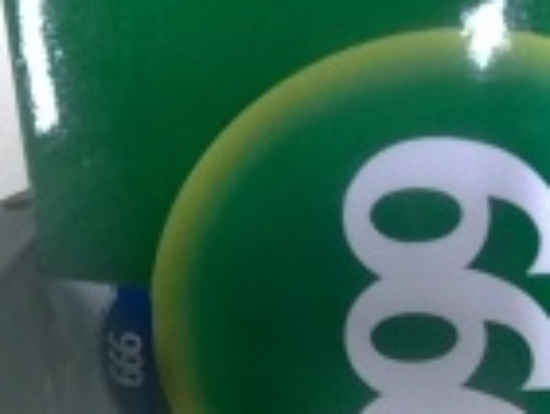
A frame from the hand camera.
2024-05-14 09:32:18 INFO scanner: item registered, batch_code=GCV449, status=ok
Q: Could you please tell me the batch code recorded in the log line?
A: GCV449
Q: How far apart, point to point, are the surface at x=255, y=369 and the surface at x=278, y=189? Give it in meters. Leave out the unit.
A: 0.02
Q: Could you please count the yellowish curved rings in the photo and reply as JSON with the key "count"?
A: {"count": 1}
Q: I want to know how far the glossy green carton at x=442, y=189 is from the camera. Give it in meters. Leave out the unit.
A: 0.07
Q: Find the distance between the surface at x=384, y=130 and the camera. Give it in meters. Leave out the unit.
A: 0.07
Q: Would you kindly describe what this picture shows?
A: A close-up of a shiny green box with pale digits inside a yellow-edged circle, with part of a grey item bearing a blue patch and smaller pale digits behind it.
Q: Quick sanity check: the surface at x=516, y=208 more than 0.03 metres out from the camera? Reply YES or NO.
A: YES
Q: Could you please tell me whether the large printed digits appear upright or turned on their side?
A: Turned on their side
